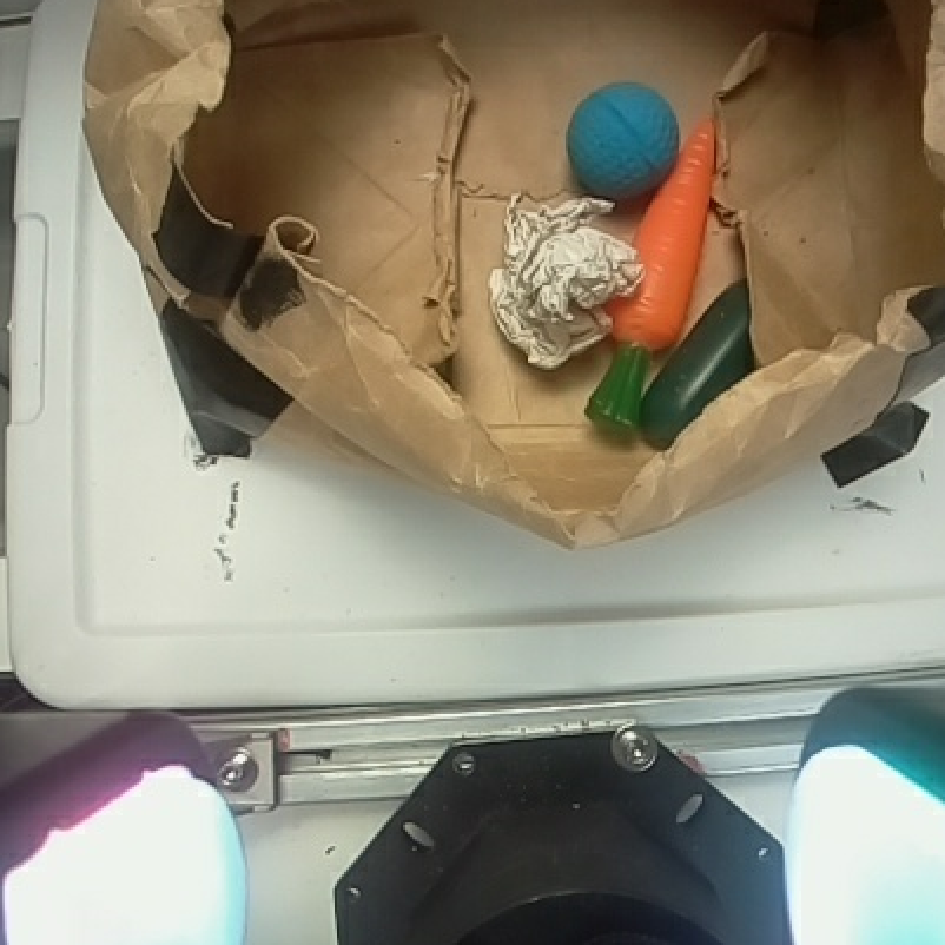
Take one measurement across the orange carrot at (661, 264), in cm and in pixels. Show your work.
Real size ~ 12.2 cm
Opposite edges: (608, 425), (710, 119)
Size in the image = sqrt((710 - 608)**2 + (425 - 119)**2) = 323 px
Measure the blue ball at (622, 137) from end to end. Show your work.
Real size ~ 3.9 cm
Opposite edges: (622, 83), (622, 199)
Size in the image = 199 - 83 = 116 px
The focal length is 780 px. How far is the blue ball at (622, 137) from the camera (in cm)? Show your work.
Distance = focal length * real size / size in the image = 780 * 3.9 / 116 = 26.2 cm
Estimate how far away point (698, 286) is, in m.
0.290
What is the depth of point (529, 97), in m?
0.296
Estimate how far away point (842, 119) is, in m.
0.286
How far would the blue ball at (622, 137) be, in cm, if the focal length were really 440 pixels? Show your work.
Distance = focal length * real size / size in the image = 440 * 3.9 / 116 = 14.8 cm
